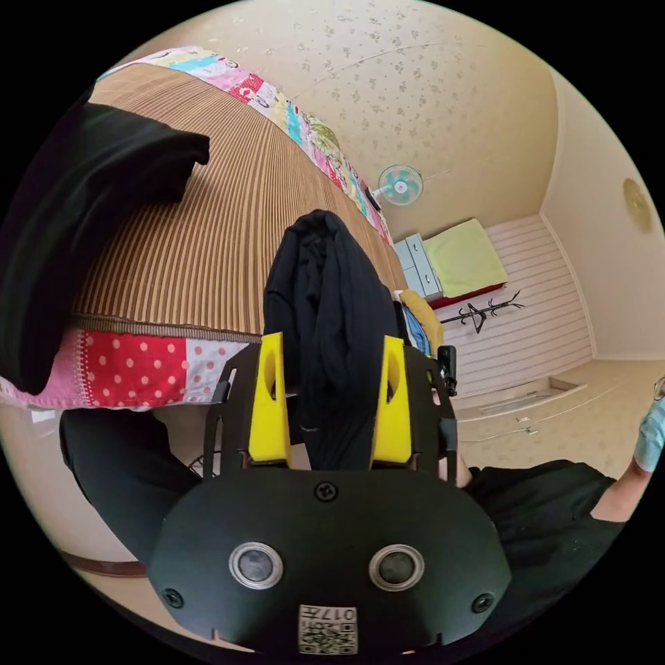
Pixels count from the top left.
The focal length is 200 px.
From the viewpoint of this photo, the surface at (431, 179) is 129.5 cm away.
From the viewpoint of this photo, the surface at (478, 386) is 207.1 cm away.
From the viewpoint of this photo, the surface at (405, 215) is 177.9 cm away.
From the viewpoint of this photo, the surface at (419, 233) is 204.7 cm away.
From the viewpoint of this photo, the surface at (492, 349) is 196.9 cm away.
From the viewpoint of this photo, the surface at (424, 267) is 200.8 cm away.
